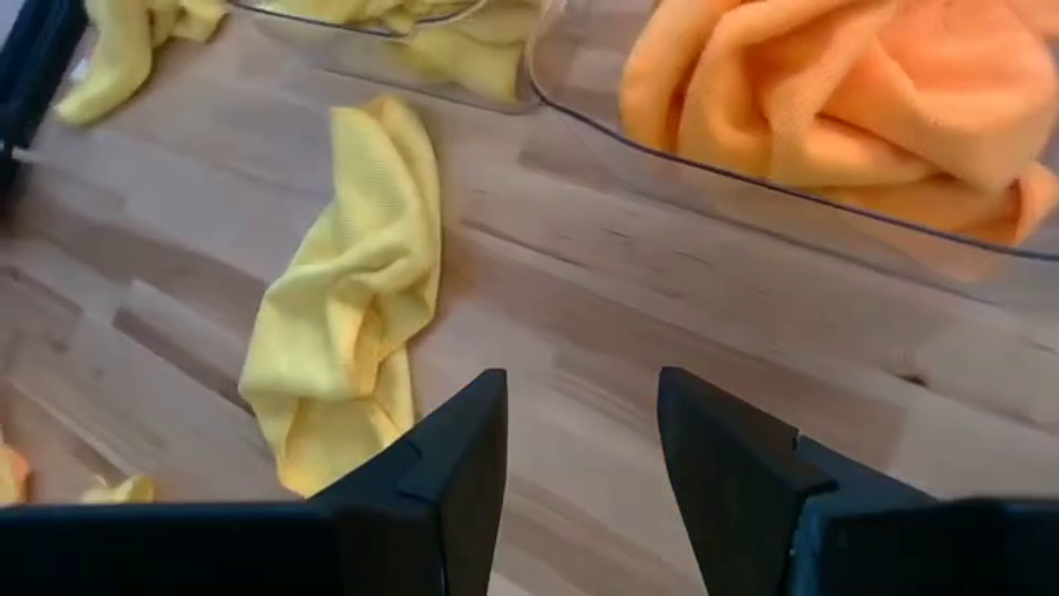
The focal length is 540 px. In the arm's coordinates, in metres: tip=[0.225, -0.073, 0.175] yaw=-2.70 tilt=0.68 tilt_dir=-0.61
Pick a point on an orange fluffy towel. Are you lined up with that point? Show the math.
Orange fluffy towel: at (877, 101)
Where the gripper would land if it went straight down: (693, 406)
Gap right in the image ≈ 0.084 m
Gap up in the image ≈ 0.114 m
Image right, in the arm's axes = (cos(yaw), sin(yaw)) = (cos(-2.70), sin(-2.70)) = (-0.904, -0.427)
Image up, in the arm's axes = (-sin(yaw), cos(yaw)) = (0.427, -0.904)
Move = gap right × image right + gap up × image up = 0.084 × (-0.904, -0.427) + 0.114 × (0.427, -0.904) = (-0.027, -0.139) m
New position = tip + move = (0.225, -0.073) + (-0.027, -0.139) = (0.198, -0.212) m
Length of the move = √((-0.027)² + (-0.139)²) = 0.142 m
Lined up (within 0.02 m)? 0.142 ≥ 0.02, so no
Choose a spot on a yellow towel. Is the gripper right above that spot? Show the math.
Yellow towel: at (325, 383)
Where the gripper would land if it went straight down: (693, 406)
Gap right in the image ≈ -0.209 m
Gap up in the image ≈ 0.015 m
Image right, in the arm's axes = (cos(yaw), sin(yaw)) = (cos(-2.70), sin(-2.70)) = (-0.904, -0.427)
Image up, in the arm's axes = (-sin(yaw), cos(yaw)) = (0.427, -0.904)
Move = gap right × image right + gap up × image up = -0.209 × (-0.904, -0.427) + 0.015 × (0.427, -0.904) = (0.195, 0.076) m
New position = tip + move = (0.225, -0.073) + (0.195, 0.076) = (0.420, 0.003) m
Length of the move = √(0.195² + 0.076²) = 0.209 m
Lined up (within 0.02 m)? 0.209 ≥ 0.02, so no
